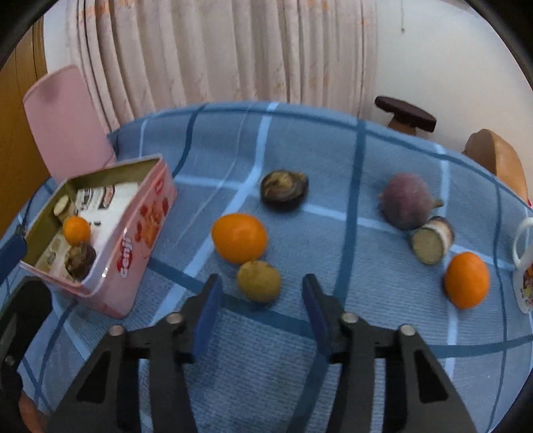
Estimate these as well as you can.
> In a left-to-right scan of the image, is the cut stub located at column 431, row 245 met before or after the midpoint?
after
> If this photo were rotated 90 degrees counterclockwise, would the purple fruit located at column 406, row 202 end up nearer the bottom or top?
top
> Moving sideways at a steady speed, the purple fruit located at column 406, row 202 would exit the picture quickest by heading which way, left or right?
right
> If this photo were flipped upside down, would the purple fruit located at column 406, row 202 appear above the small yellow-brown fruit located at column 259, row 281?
no
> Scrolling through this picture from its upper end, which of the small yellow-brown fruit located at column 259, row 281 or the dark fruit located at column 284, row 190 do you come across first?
the dark fruit
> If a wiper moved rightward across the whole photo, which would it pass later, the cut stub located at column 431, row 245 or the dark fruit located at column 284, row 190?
the cut stub
